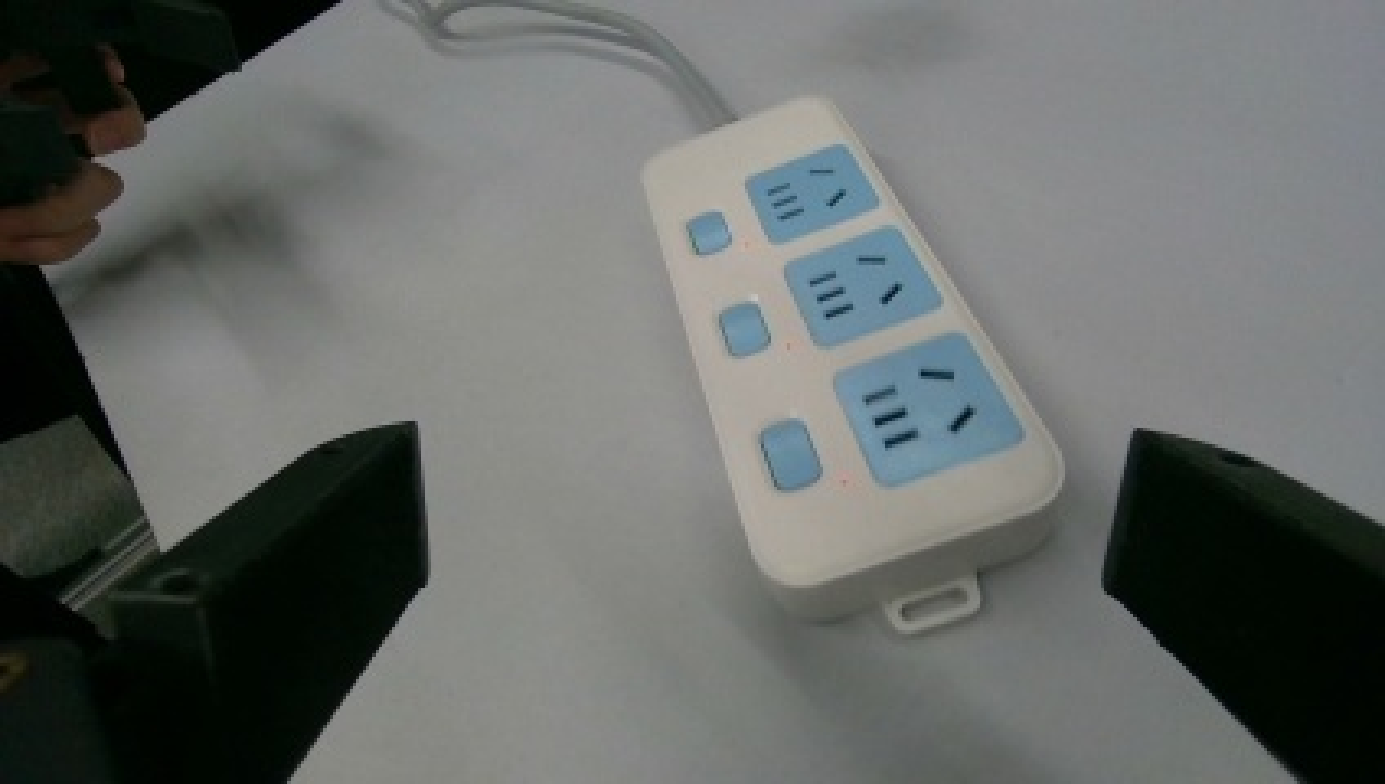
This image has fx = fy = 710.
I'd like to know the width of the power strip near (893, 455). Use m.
0.069 m.

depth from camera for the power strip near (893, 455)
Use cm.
16.1 cm.

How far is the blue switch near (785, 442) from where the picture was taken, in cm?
17.2 cm.

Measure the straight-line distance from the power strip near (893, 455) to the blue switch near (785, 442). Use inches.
1.0 in.

